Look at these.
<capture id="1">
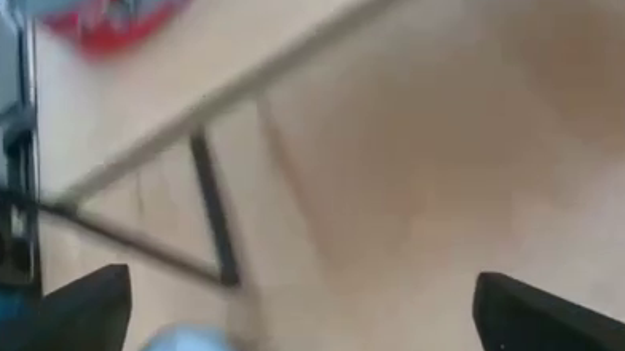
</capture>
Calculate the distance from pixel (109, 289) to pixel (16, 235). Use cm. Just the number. 36.8
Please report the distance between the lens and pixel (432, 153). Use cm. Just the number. 29.6
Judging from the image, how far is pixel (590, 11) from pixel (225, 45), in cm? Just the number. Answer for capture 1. 21.0
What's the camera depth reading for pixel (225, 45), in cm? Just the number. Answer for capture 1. 18.3
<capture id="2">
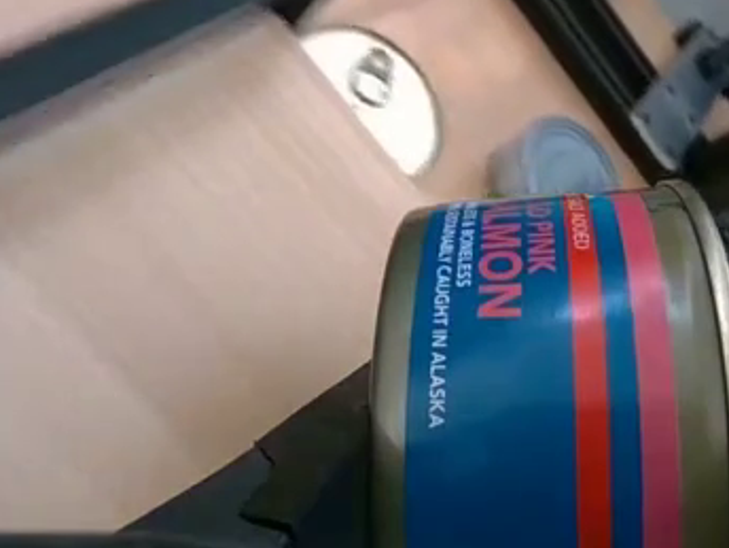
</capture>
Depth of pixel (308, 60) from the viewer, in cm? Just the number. 19.2
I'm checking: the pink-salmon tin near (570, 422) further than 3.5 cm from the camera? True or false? True.
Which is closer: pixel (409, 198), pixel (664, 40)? pixel (409, 198)
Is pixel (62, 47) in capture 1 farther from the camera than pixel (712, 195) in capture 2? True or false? False.
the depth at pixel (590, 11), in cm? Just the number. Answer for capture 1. 29.1
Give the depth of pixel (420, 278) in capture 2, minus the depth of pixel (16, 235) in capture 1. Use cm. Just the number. -30.8
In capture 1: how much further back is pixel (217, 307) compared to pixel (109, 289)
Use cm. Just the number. 22.7
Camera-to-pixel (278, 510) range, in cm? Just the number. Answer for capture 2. 6.3
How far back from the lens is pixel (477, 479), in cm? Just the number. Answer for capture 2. 7.5
